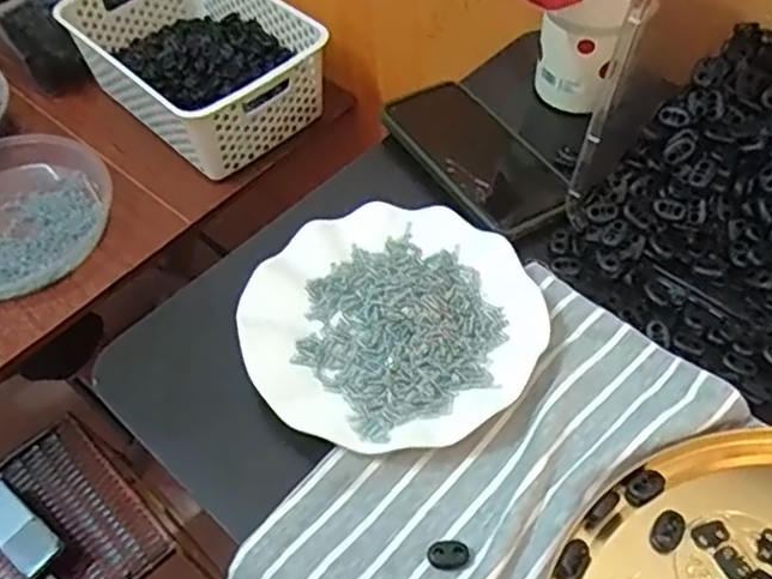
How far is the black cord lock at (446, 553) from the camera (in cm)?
38.3
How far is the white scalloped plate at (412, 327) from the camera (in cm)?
45.9
